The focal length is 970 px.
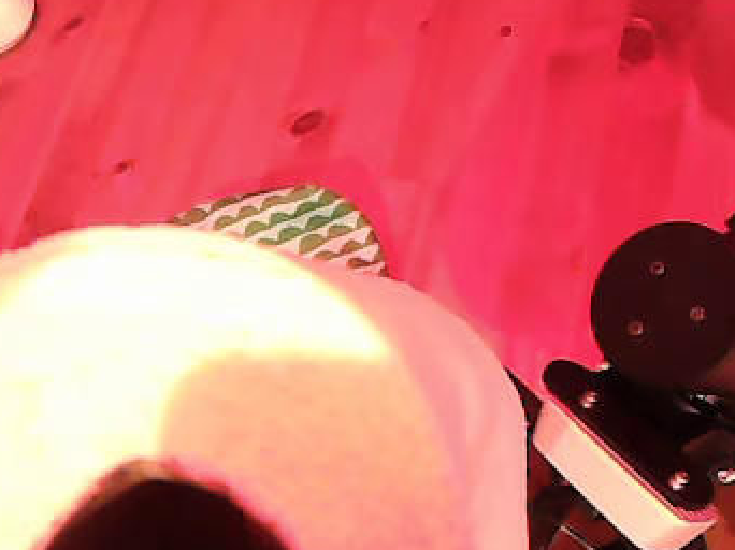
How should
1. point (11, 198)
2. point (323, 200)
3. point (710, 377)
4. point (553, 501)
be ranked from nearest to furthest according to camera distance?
point (710, 377) → point (553, 501) → point (323, 200) → point (11, 198)

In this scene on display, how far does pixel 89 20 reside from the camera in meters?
0.83

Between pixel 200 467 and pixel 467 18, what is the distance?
65.7cm

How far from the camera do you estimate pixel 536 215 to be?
2.049 ft

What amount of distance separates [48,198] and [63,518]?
674 mm

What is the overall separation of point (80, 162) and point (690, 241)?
52.3 cm

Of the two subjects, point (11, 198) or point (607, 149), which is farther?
point (11, 198)

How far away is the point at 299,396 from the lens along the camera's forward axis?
0.342 ft

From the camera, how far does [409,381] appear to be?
0.345 feet

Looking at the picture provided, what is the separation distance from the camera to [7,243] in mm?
728

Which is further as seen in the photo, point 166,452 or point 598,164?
point 598,164

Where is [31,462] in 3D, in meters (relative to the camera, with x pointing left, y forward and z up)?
(0.037, 0.105, -0.021)

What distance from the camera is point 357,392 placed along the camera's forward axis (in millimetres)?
104

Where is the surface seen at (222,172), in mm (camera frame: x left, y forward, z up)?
(105, 709, 73)

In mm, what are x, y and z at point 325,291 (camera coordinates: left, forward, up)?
(5, 108, -2)

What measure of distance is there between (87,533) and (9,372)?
2.0 centimetres

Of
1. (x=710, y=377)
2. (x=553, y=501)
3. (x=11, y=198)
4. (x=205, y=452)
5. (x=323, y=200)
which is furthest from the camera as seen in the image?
(x=11, y=198)

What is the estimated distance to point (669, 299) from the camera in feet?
1.16

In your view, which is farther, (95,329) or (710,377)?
(710,377)

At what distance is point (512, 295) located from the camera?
1.970 ft

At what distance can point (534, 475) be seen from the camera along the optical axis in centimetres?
44.5

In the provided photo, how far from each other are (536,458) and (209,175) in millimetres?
364

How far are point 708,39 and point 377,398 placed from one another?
61.8 cm
